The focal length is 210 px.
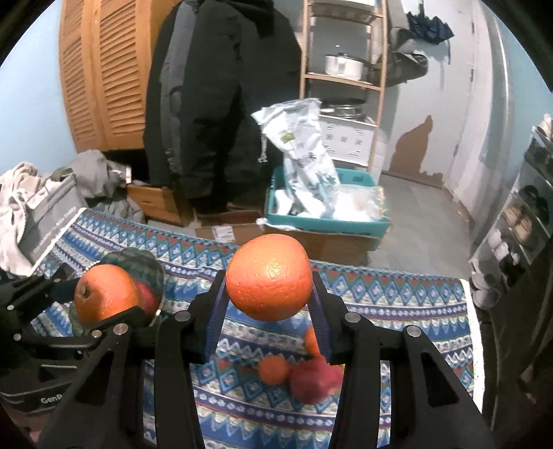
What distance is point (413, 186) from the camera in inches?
55.20

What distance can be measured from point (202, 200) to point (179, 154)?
0.32 meters

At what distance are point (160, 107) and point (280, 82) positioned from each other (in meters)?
0.39

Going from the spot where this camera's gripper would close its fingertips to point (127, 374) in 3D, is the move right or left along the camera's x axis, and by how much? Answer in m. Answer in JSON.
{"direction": "left", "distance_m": 0.045}

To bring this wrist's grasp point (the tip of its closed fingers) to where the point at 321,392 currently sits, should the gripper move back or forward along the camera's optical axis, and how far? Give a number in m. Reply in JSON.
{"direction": "forward", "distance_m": 0.067}

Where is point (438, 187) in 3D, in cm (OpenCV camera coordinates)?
(149.1, -31.6, 140.7)

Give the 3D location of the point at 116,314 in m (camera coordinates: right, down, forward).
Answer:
(-0.102, 0.062, 0.108)

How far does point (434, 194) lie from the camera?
1332 millimetres

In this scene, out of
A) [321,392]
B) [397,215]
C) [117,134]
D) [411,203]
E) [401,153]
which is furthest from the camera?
[401,153]

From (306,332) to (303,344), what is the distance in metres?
0.03

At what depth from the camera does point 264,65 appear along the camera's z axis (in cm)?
51.2

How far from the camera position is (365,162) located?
28.22 inches

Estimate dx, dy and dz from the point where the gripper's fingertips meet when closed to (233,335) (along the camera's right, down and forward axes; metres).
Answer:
(-0.055, 0.143, 0.176)

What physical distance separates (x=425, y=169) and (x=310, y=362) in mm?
1796

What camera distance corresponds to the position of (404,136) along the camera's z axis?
1272mm

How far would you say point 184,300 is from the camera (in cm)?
32.4

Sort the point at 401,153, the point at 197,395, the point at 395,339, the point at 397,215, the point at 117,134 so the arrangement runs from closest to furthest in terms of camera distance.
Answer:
the point at 395,339
the point at 197,395
the point at 117,134
the point at 397,215
the point at 401,153

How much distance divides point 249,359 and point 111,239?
0.45m

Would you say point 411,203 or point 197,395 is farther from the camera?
point 411,203

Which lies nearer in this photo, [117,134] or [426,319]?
[426,319]

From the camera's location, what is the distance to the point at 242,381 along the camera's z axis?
0.826ft

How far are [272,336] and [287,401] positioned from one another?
11.5 cm

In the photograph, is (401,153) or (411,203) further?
(401,153)

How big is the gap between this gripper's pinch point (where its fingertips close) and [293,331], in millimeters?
242

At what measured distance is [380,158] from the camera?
1002 mm

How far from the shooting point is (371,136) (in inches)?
25.45

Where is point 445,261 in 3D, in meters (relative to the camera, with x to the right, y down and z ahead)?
(0.973, 0.207, 0.850)
